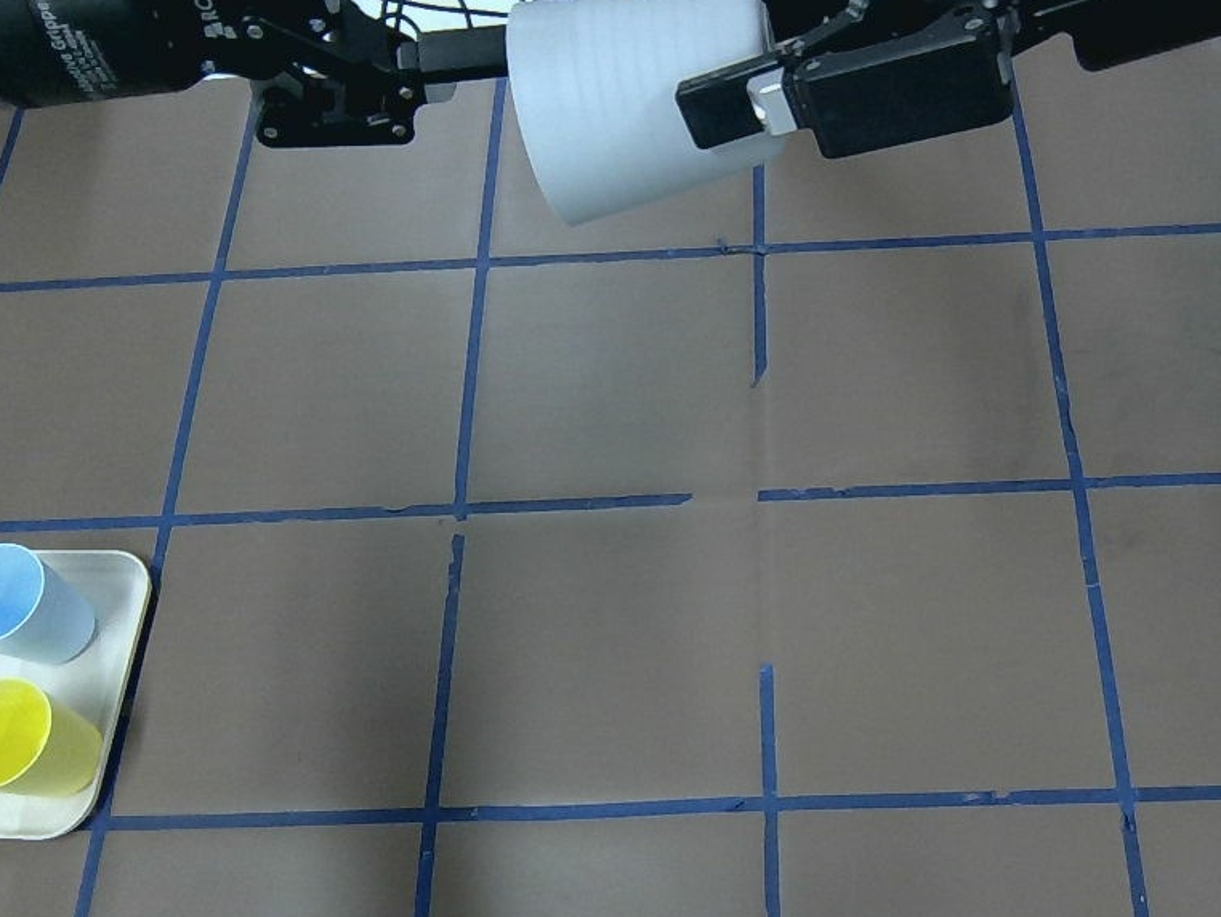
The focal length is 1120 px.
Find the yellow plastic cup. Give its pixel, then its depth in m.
(2, 735), 0.800 m
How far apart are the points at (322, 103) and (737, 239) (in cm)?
58.3
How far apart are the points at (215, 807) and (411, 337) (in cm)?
40.9
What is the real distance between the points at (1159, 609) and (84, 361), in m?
0.92
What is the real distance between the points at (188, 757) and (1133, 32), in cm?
78.8
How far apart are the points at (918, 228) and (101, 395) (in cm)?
71.9
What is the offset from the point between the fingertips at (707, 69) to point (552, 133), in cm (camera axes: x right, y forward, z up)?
-5.1, -2.0, -2.9
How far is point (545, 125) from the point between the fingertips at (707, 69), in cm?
6.3
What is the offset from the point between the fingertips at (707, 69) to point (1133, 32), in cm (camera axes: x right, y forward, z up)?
12.7, -6.2, -1.4
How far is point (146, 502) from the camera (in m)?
0.91
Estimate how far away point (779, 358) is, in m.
0.94
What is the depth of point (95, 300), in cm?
99.7
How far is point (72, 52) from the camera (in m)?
0.36
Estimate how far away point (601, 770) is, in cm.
80.0
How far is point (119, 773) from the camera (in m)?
0.82
